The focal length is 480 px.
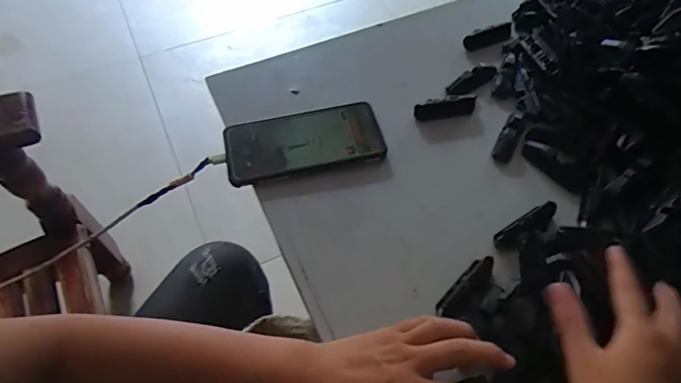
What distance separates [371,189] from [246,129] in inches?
6.06

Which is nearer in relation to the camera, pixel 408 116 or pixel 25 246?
pixel 408 116

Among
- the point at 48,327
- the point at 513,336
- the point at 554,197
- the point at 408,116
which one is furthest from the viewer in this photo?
the point at 408,116

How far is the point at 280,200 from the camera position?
1.632ft

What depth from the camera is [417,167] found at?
518 mm

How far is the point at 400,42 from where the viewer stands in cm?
60.0

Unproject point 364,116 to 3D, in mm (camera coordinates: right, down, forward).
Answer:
(27, -85, 541)

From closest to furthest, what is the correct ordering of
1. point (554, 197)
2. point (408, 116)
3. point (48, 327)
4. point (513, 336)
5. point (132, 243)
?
point (48, 327) → point (513, 336) → point (554, 197) → point (408, 116) → point (132, 243)

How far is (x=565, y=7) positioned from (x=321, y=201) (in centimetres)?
40.5

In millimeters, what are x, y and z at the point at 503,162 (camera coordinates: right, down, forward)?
(178, -31, 520)

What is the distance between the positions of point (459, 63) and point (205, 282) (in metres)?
0.424

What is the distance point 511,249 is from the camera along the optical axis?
45.1cm

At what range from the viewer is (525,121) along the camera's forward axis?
533mm

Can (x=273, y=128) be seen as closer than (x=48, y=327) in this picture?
No

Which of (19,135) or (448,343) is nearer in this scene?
(448,343)

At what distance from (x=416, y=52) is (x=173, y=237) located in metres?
0.676

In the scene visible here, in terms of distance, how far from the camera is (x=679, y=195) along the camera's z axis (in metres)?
0.456

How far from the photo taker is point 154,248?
1014mm

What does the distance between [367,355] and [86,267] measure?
616 millimetres

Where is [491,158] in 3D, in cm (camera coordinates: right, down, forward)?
(16.6, -3.7, 52.2)

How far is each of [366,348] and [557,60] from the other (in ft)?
1.333

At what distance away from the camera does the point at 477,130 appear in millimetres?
545

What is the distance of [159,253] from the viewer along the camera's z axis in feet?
3.371
